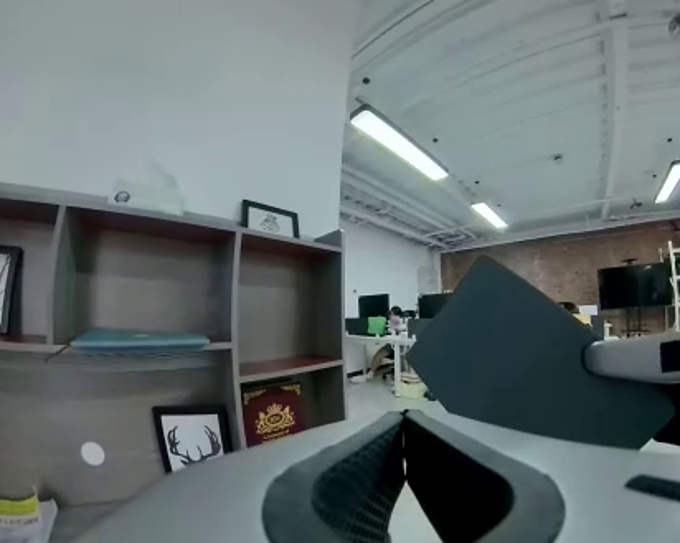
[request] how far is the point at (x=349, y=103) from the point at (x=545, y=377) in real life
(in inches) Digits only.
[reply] 96.8
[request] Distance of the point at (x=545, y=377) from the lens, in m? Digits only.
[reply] 0.131
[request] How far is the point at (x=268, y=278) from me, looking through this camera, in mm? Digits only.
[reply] 641
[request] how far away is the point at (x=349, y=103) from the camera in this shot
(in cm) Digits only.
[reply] 202.1
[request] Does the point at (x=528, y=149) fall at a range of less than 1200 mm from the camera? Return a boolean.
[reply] False
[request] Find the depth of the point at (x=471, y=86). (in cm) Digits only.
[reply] 160.2
